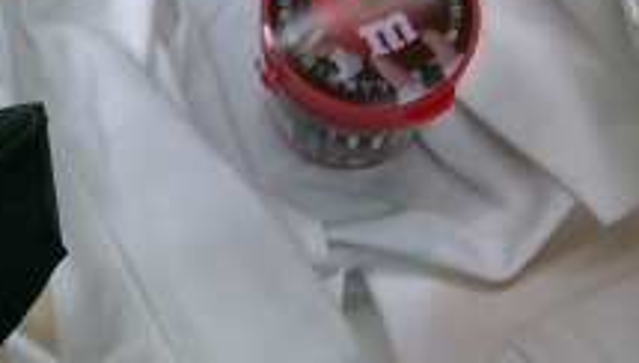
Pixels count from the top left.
Where along the depth axis is point column 313, row 281, counting from the camera?
A) 12 cm B) 19 cm
B
Which has the larger depth value, point column 138, row 194 or point column 572, row 159?
A) point column 138, row 194 B) point column 572, row 159
B
how far away is point column 601, row 10 from the camera in this shot
A) 13 cm B) 24 cm
B
Please identify which of point column 429, row 31 and point column 604, row 58 is nearest the camera.
A) point column 604, row 58 B) point column 429, row 31
B
Please report the distance between the lens and point column 399, row 197.
A) 17 cm B) 25 cm
B
Measure point column 601, row 10 to point column 572, row 159, straight line.
A) 3 cm B) 11 cm C) 6 cm D) 20 cm
C
Measure point column 604, row 58 to point column 138, row 194, straight line.
A) 13 cm B) 18 cm C) 26 cm D) 37 cm
B
